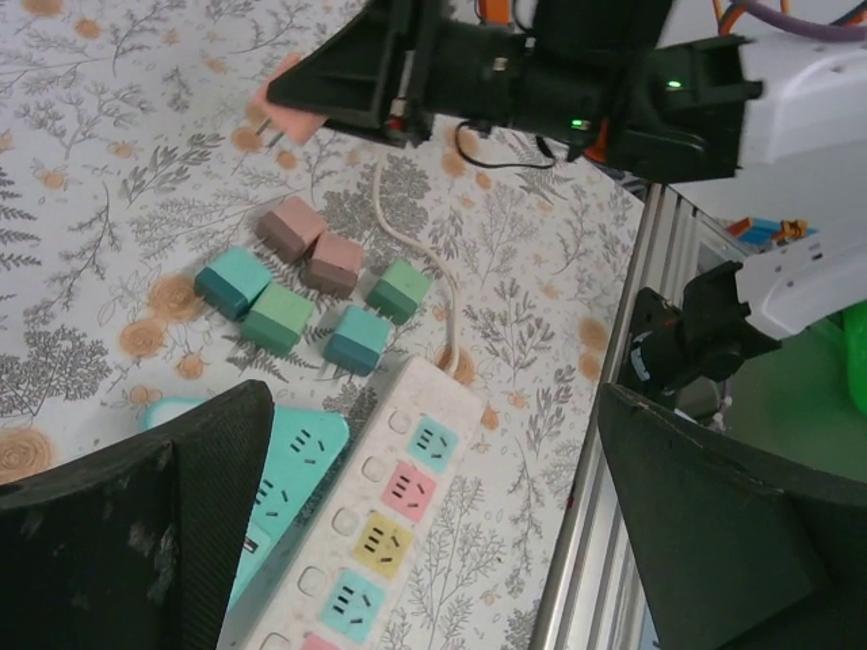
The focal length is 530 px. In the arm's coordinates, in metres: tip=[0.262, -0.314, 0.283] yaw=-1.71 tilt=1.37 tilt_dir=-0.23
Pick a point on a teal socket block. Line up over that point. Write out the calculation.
Teal socket block: at (291, 467)
Where the gripper would land: (292, 512)
Offset right in the image ≈ -0.004 m
Offset up in the image ≈ 0.028 m
Image right, in the arm's axes = (cos(yaw), sin(yaw)) = (cos(-1.71), sin(-1.71)) = (-0.139, -0.990)
Image up, in the arm's axes = (-sin(yaw), cos(yaw)) = (0.990, -0.139)
Move = offset right · image right + offset up · image up = -0.004 · (-0.139, -0.990) + 0.028 · (0.990, -0.139) = (0.028, 0.000) m
New position = tip + move = (0.262, -0.314) + (0.028, 0.000) = (0.290, -0.314) m
Distance to move = √(0.028² + 0.000²) = 0.028 m
Lined up before moving (within 0.02 m)? 0.028 ≥ 0.02, so no
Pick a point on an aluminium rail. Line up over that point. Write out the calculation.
Aluminium rail: at (596, 515)
Where the gripper would land: (292, 512)
Offset right in the image ≈ 0.280 m
Offset up in the image ≈ 0.019 m
Image right, in the arm's axes = (cos(yaw), sin(yaw)) = (cos(-1.71), sin(-1.71)) = (-0.139, -0.990)
Image up, in the arm's axes = (-sin(yaw), cos(yaw)) = (0.990, -0.139)
Move = offset right · image right + offset up · image up = 0.280 · (-0.139, -0.990) + 0.019 · (0.990, -0.139) = (-0.020, -0.280) m
New position = tip + move = (0.262, -0.314) + (-0.020, -0.280) = (0.242, -0.594) m
Distance to move = √((-0.020)² + (-0.280)²) = 0.281 m
Lined up before moving (within 0.02 m)? 0.281 ≥ 0.02, so no
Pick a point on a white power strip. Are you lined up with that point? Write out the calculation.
White power strip: at (394, 503)
Where the gripper would land: (292, 512)
Offset right in the image ≈ 0.072 m
Offset up in the image ≈ 0.011 m
Image right, in the arm's axes = (cos(yaw), sin(yaw)) = (cos(-1.71), sin(-1.71)) = (-0.139, -0.990)
Image up, in the arm's axes = (-sin(yaw), cos(yaw)) = (0.990, -0.139)
Move = offset right · image right + offset up · image up = 0.072 · (-0.139, -0.990) + 0.011 · (0.990, -0.139) = (0.001, -0.073) m
New position = tip + move = (0.262, -0.314) + (0.001, -0.073) = (0.263, -0.387) m
Distance to move = √(0.001² + (-0.073)²) = 0.073 m
Lined up (within 0.02 m)? 0.073 ≥ 0.02, so no
